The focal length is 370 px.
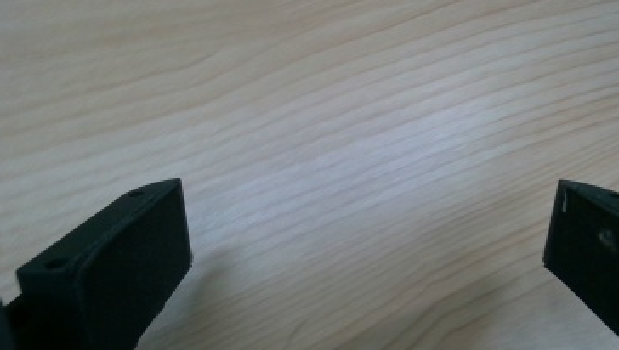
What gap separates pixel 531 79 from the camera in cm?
13.8

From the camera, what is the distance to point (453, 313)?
100 mm

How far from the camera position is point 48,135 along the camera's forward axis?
0.125 m

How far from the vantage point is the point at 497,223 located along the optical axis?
0.112 meters

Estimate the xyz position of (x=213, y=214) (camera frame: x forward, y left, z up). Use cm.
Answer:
(11.3, 2.9, -1.2)

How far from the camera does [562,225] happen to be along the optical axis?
3.07 inches

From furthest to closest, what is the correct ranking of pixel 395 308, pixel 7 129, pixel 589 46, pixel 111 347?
pixel 589 46, pixel 7 129, pixel 395 308, pixel 111 347

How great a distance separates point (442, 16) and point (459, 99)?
0.045 metres

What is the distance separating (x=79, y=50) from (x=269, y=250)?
10.7cm

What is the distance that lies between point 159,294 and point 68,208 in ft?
0.188

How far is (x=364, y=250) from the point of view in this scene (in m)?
0.108

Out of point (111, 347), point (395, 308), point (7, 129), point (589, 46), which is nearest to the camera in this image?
point (111, 347)

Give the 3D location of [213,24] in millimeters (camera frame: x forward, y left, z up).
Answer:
(149, 38, 60)

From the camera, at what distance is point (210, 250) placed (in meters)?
0.108

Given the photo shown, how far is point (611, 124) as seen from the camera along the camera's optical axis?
0.423 feet

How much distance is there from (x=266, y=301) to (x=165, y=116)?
0.072 meters

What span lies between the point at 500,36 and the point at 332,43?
0.071 metres

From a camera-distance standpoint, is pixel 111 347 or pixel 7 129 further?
pixel 7 129

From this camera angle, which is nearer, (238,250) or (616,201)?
(616,201)

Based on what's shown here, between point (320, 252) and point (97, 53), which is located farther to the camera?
point (97, 53)

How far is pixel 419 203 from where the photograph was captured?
0.115 metres

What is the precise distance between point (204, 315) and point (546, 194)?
4.39 inches

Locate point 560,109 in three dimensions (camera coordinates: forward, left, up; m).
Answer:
(0.132, -0.094, 0.025)
